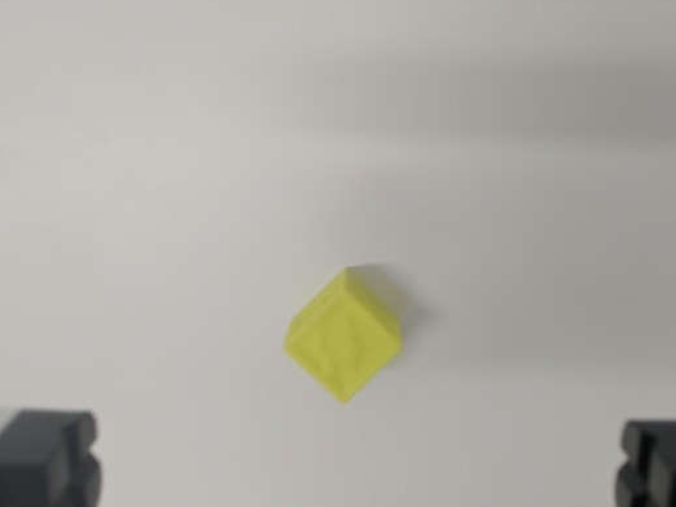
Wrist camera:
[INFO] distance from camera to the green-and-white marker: can't see any green-and-white marker
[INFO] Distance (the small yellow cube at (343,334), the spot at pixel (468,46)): 19.4 cm
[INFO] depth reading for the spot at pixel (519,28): 40.7 cm
